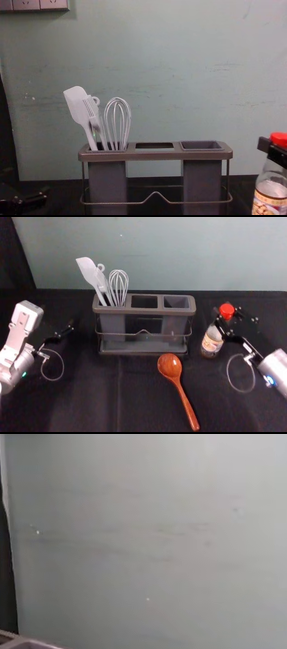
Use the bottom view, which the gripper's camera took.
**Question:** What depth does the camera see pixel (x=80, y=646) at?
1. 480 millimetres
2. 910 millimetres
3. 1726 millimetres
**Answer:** 2

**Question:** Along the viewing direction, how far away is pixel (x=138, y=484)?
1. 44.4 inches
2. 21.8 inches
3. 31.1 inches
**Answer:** 3

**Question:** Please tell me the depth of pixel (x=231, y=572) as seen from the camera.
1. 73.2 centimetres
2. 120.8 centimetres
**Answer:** 1

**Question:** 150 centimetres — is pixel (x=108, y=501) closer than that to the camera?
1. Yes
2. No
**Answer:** 1

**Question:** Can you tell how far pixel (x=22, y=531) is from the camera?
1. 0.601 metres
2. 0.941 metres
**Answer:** 2

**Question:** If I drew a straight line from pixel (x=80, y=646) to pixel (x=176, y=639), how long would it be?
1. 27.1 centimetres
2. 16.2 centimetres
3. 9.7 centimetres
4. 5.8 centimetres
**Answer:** 1

